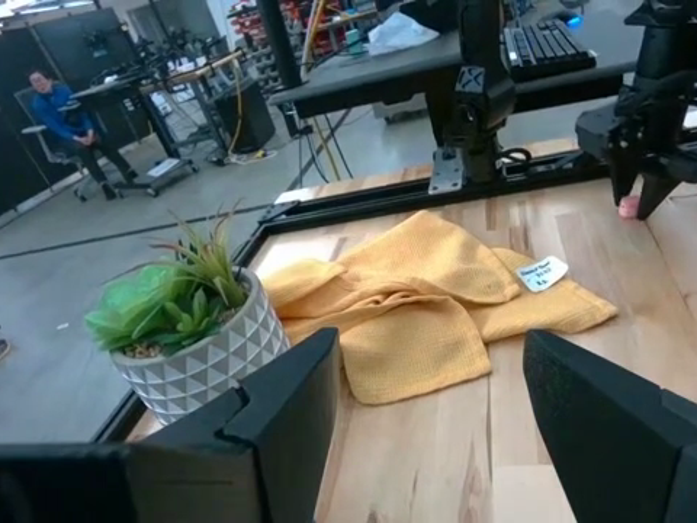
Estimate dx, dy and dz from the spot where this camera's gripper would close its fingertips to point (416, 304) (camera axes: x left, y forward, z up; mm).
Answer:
(-48, 356, -23)

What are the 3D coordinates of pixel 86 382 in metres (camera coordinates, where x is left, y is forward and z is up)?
(1.127, 2.122, -0.526)

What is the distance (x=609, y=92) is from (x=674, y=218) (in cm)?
43.4

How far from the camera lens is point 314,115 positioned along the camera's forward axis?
1.040 metres

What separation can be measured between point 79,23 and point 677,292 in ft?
17.343

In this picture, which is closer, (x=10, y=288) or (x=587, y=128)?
(x=587, y=128)

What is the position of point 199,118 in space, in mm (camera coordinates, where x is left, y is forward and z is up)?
(1498, 4931, 1452)

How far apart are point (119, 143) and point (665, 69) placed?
512.2 cm

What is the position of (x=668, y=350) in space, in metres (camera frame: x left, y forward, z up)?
(-0.260, 0.357, -0.073)

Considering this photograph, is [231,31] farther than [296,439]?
Yes

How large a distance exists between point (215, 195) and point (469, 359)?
11.722ft

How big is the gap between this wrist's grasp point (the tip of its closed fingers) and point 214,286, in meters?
0.312

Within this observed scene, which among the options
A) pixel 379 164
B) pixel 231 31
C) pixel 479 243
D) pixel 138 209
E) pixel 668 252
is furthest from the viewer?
pixel 231 31

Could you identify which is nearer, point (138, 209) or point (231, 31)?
point (138, 209)

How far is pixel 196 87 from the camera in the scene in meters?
4.348

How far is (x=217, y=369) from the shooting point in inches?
14.48

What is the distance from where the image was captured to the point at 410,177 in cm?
80.1

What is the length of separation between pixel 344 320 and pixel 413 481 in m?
0.167

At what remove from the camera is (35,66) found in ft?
15.050

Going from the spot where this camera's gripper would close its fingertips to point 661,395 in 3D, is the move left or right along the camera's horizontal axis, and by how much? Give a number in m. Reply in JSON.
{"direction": "right", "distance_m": 0.028}

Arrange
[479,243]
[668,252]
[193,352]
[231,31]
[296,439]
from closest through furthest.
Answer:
[296,439] → [193,352] → [668,252] → [479,243] → [231,31]

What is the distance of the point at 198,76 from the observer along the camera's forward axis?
4317 mm

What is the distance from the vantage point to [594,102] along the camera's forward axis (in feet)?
2.822

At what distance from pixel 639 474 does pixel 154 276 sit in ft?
1.270

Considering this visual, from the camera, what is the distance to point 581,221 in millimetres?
546

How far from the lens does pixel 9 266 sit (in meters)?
3.805

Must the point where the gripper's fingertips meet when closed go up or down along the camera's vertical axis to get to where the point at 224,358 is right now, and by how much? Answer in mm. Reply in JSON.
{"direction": "down", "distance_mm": 54}
